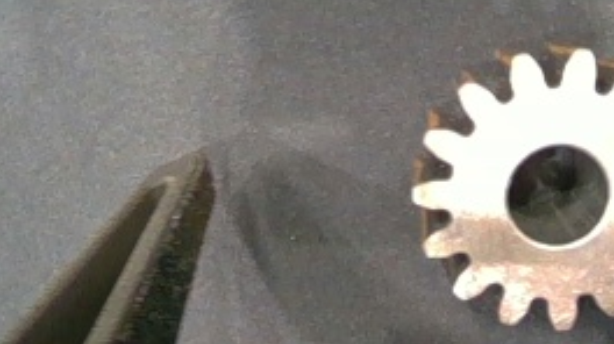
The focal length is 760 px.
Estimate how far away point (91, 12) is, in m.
0.128
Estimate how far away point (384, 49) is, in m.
0.129
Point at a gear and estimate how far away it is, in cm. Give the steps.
Pixel: (559, 145)
Opposite edges: (545, 302), (568, 59)
Apparent span = √((568 − 545)² + (302 − 59)²) = 244 px
Actual span ≈ 3.7 cm
Depth = focal length × actual span ÷ apparent span = 760 × 3.7 ÷ 244 = 11.5 cm
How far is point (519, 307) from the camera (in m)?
0.119
